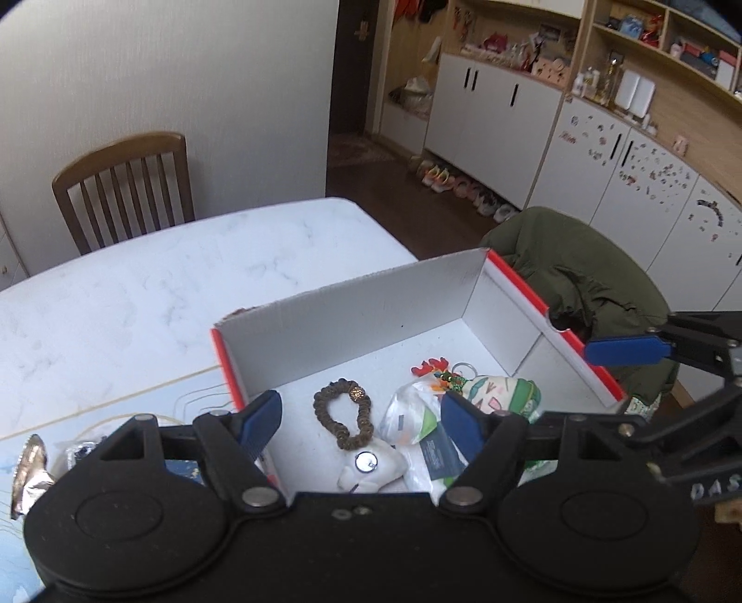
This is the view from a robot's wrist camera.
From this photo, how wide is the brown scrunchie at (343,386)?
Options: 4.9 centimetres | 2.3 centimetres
4.9 centimetres

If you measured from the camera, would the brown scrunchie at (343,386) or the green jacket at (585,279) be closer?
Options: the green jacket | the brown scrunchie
the brown scrunchie

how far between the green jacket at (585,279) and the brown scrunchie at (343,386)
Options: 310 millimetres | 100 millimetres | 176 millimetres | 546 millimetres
546 millimetres

